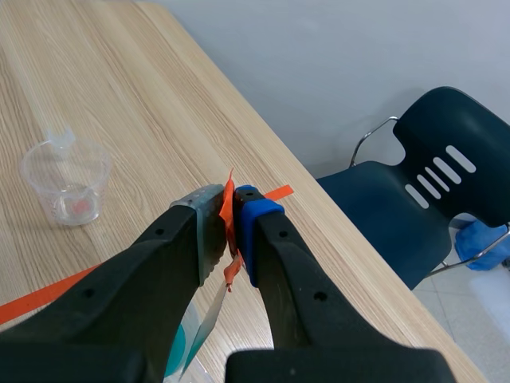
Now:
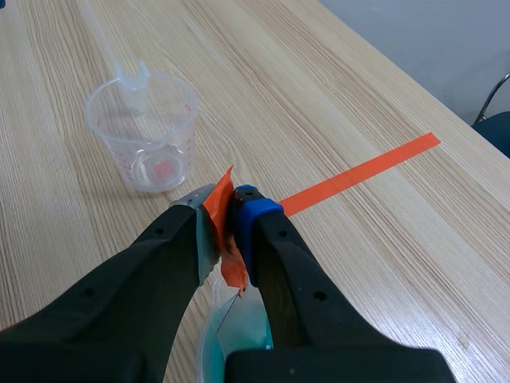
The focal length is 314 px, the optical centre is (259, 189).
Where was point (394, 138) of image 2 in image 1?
[262, 188]
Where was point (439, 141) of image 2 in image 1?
[293, 191]
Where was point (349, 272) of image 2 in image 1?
[216, 284]
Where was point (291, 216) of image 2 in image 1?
hidden
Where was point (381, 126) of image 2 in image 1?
[253, 178]
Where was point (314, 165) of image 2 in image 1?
hidden
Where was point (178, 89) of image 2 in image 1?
[97, 150]
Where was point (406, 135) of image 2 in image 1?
[271, 185]
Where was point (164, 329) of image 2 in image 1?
on the gripper
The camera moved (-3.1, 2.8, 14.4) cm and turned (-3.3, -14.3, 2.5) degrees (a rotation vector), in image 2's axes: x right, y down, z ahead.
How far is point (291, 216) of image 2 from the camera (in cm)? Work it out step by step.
Match in image 1: hidden, so can't triangulate
Estimated depth ~ 32.2 cm
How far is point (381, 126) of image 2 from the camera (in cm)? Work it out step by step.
Match in image 1: (253, 178)
Lens distortion: small
Corrected for the turn = (253, 178) rotated by (3.3, 14.3, -2.5) degrees = (332, 158)
Disparity in x = 332 - 381 = -49 px
Pixels from centre = 332 - 259 = 73 px
Depth = (focal length * move right - pixels from centre * move ahead) / disparity = (314 * (-3.1) - 73 * 14.4) / (-49) = (-973.4 - 1051.2) / (-49) = -2024.6 / (-49) = 41.3 cm
